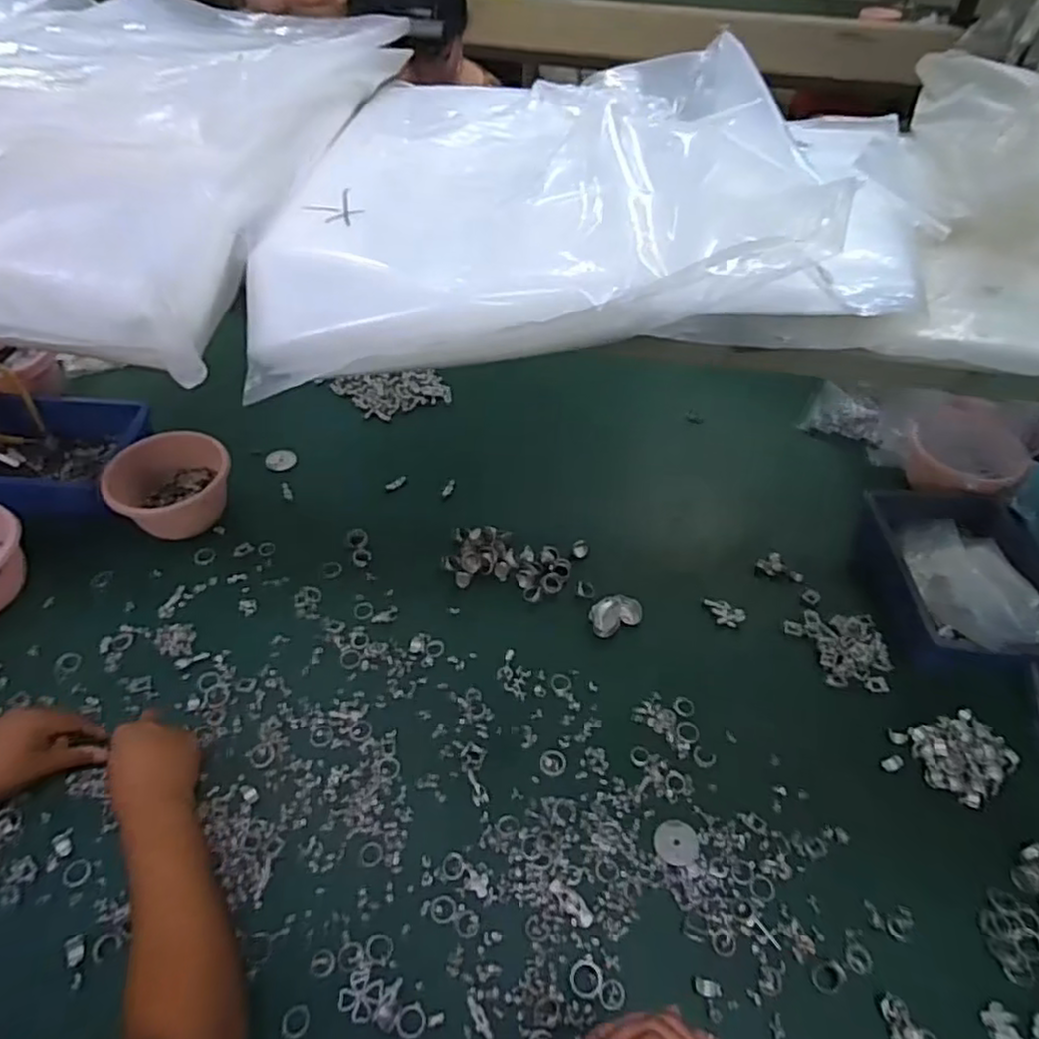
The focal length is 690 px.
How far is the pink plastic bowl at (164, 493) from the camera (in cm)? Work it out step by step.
Endpoints: (99, 485), (228, 485)
True span ≈ 17.0 cm
Span in pixels = 228 − 99 = 129 px
Distance = focal length × true span / span in pixels = 690 × 17.0 / 129 = 90.9 cm
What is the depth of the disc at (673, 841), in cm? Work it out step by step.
Endpoints: (676, 820), (676, 867)
True span ≈ 4.6 cm
Span in pixels = 867 − 820 = 47 px
Distance = focal length × true span / span in pixels = 690 × 4.6 / 47 = 67.5 cm
